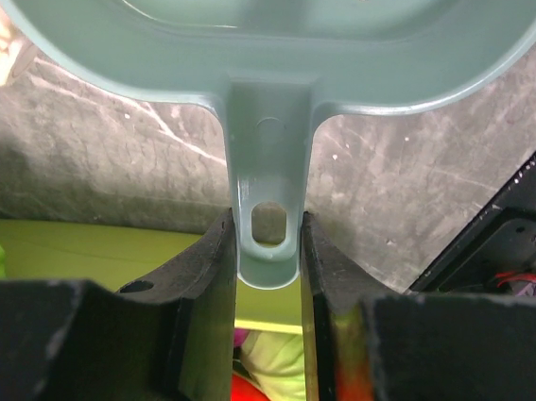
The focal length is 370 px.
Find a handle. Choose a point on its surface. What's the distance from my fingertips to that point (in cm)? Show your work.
Where the fingertips would meet: at (274, 220), depth ~ 14.9 cm
Handle: at (268, 129), depth ~ 10.8 cm
Ahead = object depth - fingertip depth = 10.8 - 14.9 = -4.1 cm
Right of the fingertips ~ 0.0 cm
Down from the fingertips ~ -3.1 cm
Straight-line distance = sqrt(ahead**2 + right**2 + down**2) = sqrt((-4.1)**2 + 0.0**2 + (-3.1)**2) = 5.1 cm
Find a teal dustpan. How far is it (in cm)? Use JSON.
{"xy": [228, 5], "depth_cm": 11.3}
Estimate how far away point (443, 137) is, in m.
0.22
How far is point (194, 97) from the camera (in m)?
0.10
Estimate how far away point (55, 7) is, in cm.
9.3
